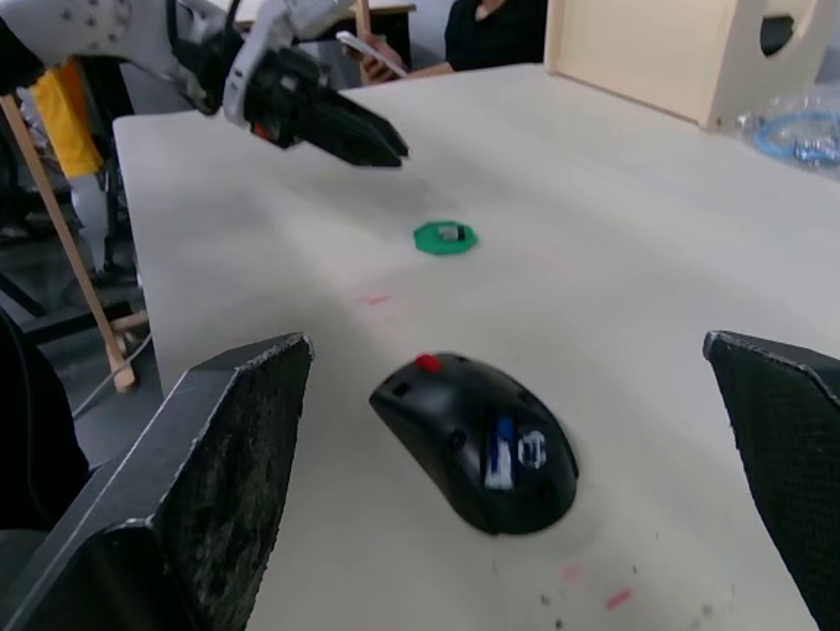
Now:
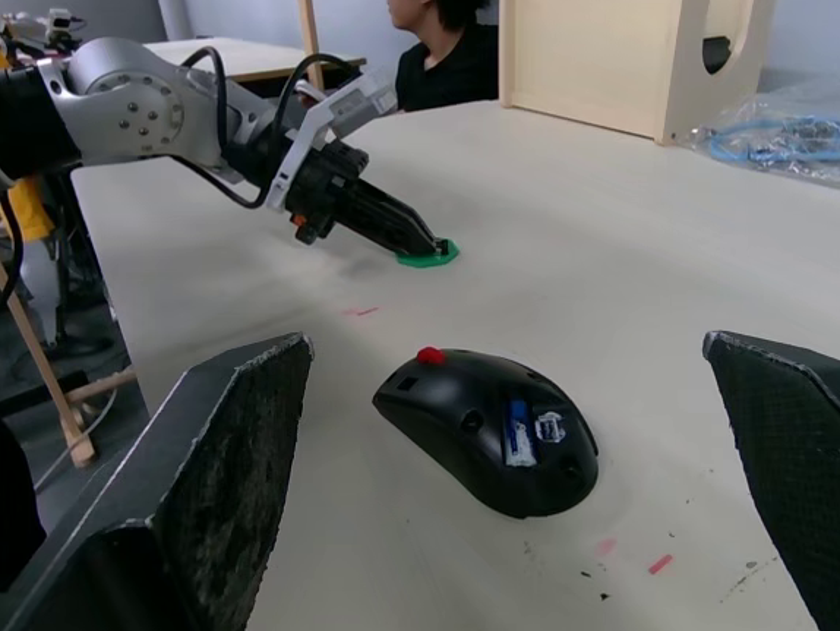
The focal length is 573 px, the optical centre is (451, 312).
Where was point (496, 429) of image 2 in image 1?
[479, 448]
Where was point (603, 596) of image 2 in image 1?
[559, 625]
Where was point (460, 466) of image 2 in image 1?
[442, 478]
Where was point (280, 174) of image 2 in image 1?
moved
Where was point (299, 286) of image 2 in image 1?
[316, 266]
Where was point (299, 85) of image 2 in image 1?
moved
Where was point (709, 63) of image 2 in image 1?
[765, 44]
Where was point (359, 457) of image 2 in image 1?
[351, 456]
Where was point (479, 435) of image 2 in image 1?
[462, 452]
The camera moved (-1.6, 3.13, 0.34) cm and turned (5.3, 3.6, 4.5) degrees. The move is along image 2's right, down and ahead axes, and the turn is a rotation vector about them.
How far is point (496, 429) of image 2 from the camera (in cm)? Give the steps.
Same point in image 1: (479, 448)
Lens distortion: small
Without the rotation = (479, 448) rotated by (-5.3, -3.6, -4.5) degrees = (456, 504)
Parallax in y = 504 - 429 = 75 px
Pixels from centre = 504 - 312 = 192 px
Depth = (focal length × move down - pixels from centre × move ahead) / parallax = (573 × 3.13 - 192 × 0.34) / 75 = (1793.49 - 65.28) / 75 = 1728.21 / 75 = 23.0 cm
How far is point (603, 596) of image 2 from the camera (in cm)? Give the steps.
Same point in image 1: (559, 625)
Lens distortion: small
Without the rotation = (559, 625) rotated by (-5.3, -3.6, -4.5) degrees = (554, 685)
Parallax in y = 685 - 596 = 89 px
Pixels from centre = 685 - 312 = 373 px
Depth = (focal length × move down - pixels from centre × move ahead) / parallax = (573 × 3.13 - 373 × 0.34) / 89 = (1793.49 - 126.82) / 89 = 1666.67 / 89 = 18.7 cm
